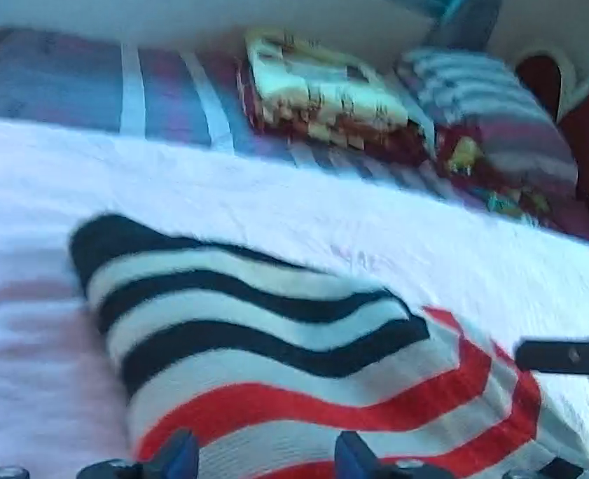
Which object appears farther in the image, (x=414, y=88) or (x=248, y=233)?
(x=414, y=88)

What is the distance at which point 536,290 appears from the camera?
0.459 meters

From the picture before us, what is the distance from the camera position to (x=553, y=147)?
1484 mm

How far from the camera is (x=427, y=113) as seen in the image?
62.91 inches

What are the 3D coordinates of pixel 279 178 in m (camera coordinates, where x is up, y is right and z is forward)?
(0.054, -0.013, 0.455)

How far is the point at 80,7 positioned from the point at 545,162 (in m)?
1.538

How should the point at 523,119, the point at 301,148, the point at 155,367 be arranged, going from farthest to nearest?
the point at 523,119 → the point at 301,148 → the point at 155,367

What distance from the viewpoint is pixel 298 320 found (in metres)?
0.245

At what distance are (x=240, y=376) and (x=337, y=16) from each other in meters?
1.812

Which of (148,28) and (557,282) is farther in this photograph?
(148,28)

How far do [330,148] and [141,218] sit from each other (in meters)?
1.013

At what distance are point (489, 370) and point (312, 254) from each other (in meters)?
0.158

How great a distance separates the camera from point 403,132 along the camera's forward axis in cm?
133.0

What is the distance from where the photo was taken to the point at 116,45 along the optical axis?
1.537 metres

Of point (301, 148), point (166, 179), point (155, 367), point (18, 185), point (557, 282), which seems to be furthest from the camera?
point (301, 148)

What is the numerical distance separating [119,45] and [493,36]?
1.443 m

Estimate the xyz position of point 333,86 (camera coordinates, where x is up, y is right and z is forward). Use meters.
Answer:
(0.411, 0.104, 1.348)

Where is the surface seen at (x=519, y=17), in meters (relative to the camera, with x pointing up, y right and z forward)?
(0.965, 0.938, 1.906)

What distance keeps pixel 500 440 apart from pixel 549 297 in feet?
0.931

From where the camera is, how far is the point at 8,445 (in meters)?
0.171

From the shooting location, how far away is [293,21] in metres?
1.738

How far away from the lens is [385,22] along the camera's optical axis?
1.830 meters

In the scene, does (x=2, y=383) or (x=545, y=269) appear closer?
(x=2, y=383)
